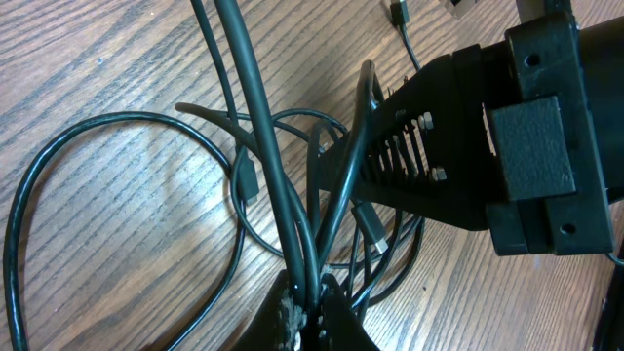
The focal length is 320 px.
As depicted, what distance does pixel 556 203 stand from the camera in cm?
8.8

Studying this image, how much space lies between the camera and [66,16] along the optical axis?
0.585 feet

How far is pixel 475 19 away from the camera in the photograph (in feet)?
1.10

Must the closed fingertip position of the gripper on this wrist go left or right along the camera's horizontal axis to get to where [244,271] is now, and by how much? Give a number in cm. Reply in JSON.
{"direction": "left", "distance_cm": 4.1}

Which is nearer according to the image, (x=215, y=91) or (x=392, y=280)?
(x=215, y=91)

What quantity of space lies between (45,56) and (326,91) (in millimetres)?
171

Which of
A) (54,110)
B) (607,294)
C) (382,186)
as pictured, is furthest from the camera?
(607,294)

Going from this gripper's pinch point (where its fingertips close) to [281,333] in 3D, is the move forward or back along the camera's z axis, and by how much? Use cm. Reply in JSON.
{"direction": "back", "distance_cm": 3.1}

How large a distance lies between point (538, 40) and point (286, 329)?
3.71 inches

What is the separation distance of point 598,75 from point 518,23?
35.1 centimetres

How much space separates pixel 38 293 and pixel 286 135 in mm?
159

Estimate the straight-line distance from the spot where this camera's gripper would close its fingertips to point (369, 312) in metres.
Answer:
0.15

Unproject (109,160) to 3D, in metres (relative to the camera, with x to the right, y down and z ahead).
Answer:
(-0.113, -0.009, 0.175)

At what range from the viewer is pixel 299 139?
225 mm

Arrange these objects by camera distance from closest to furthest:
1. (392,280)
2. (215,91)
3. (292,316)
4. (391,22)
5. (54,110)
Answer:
(292,316) < (54,110) < (215,91) < (392,280) < (391,22)

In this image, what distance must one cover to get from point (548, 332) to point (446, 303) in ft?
0.43

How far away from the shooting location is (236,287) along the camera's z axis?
191 mm

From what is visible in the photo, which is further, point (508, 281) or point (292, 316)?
point (508, 281)

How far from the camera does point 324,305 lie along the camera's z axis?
73 millimetres

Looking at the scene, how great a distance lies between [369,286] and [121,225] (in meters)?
0.16

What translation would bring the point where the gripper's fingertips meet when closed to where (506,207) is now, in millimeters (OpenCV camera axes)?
(62, -24, 4)

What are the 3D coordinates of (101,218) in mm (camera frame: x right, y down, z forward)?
(-113, 23, 168)

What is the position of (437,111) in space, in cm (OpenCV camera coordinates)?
(4.6, -2.4, 11.6)

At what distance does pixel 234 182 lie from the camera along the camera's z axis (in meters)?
0.20

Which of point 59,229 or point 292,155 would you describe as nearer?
point 59,229

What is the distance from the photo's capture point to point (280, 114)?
21.9 cm

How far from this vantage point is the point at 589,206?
8.4 centimetres
